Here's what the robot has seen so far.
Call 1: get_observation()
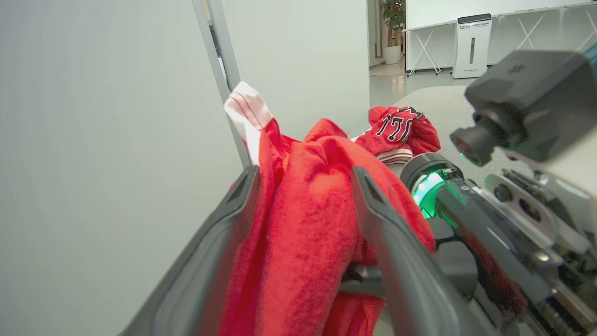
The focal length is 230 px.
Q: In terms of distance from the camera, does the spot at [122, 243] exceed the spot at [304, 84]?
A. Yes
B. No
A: B. No
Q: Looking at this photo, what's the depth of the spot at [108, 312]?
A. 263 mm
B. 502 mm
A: B. 502 mm
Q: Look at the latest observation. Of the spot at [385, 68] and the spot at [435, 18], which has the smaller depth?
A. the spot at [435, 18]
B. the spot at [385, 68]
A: A. the spot at [435, 18]
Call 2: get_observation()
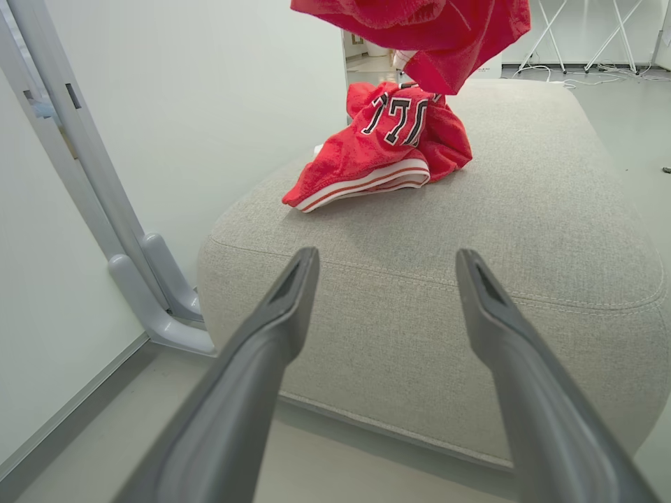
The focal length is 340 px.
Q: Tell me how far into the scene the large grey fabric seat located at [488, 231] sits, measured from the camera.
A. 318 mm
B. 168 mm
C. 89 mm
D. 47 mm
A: A. 318 mm
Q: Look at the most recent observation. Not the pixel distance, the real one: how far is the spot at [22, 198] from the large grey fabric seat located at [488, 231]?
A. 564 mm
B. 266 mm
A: A. 564 mm
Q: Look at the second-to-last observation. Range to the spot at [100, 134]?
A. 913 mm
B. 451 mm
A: B. 451 mm
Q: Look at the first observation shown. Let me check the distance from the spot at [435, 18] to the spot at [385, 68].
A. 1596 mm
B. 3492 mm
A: A. 1596 mm
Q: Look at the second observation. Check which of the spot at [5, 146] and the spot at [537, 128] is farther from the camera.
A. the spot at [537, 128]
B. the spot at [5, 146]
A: A. the spot at [537, 128]
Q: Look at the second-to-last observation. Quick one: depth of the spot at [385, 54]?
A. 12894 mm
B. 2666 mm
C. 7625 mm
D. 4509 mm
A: D. 4509 mm
